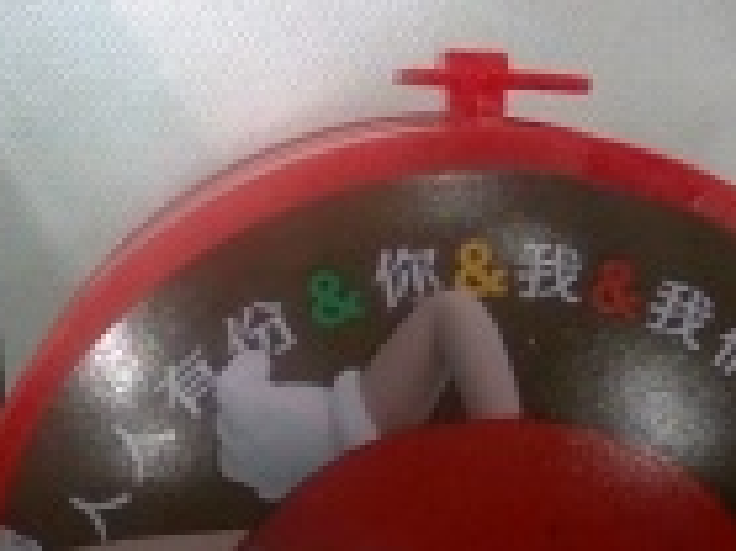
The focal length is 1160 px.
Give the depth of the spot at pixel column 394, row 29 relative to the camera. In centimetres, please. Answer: 13.9
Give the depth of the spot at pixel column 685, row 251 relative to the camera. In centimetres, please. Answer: 7.0
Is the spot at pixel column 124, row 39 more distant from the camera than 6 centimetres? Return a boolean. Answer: true
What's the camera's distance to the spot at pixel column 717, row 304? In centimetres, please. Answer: 7.1
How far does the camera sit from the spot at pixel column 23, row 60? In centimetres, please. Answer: 13.4
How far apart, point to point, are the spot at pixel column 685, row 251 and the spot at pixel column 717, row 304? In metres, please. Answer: 0.004
